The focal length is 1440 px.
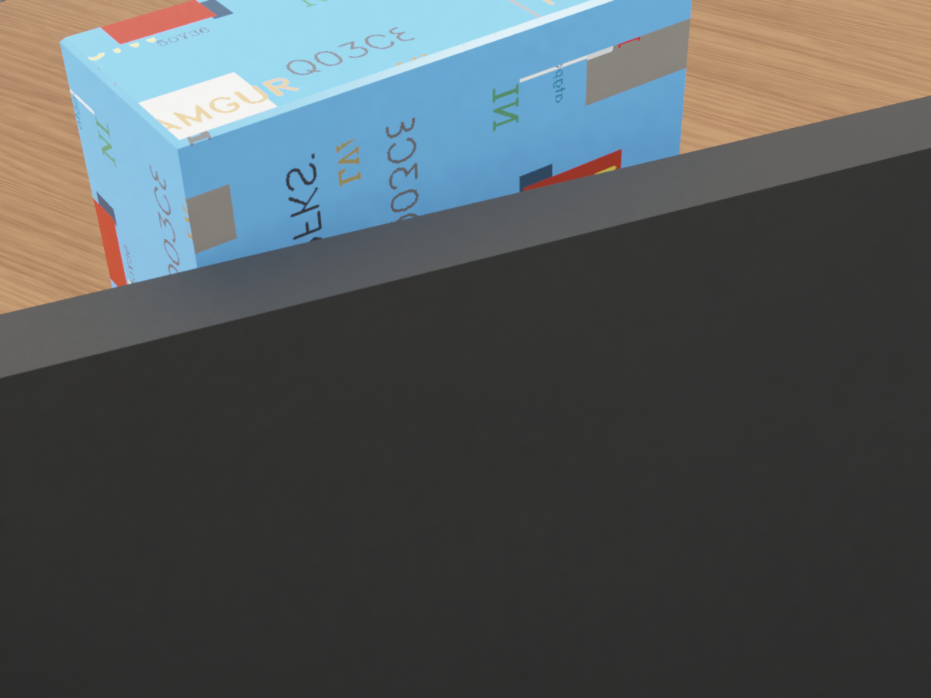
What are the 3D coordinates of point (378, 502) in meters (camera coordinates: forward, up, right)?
(0.218, -0.023, -0.013)

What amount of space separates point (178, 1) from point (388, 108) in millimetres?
489

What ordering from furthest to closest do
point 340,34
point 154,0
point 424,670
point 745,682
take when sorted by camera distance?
point 154,0 → point 745,682 → point 424,670 → point 340,34

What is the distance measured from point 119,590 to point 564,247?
0.08 metres

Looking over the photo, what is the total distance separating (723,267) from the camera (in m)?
0.22

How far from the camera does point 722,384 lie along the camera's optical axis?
232 mm

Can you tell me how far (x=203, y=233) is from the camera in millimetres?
201

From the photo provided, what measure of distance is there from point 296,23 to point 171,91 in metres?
0.03

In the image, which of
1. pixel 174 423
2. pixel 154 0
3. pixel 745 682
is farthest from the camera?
pixel 154 0

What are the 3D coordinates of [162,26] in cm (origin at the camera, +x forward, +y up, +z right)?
(21.9, 4.9, -4.6)

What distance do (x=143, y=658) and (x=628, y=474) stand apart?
0.08 metres

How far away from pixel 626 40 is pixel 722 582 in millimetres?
100

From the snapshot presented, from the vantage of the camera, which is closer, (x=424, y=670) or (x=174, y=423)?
(x=174, y=423)

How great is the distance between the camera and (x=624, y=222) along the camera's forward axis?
0.20 metres

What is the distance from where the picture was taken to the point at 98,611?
20.9 centimetres

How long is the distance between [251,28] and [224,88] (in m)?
0.02

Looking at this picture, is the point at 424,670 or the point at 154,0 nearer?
the point at 424,670

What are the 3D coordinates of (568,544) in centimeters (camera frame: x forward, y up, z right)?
(24.1, -3.3, 1.7)

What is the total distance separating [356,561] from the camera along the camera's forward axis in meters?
0.22

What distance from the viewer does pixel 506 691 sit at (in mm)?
258

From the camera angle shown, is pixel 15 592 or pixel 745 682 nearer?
pixel 15 592

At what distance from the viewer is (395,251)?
20.0 centimetres

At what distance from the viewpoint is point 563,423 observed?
0.733 ft
